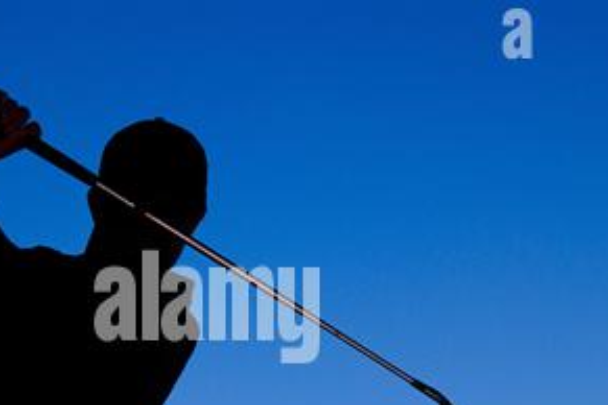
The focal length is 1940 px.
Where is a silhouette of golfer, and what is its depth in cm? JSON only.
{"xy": [26, 376], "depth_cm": 294.2}
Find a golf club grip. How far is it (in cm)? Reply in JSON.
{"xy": [63, 161], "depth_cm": 317.0}
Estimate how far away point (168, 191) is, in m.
3.221
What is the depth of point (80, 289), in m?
3.024
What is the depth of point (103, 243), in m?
3.167
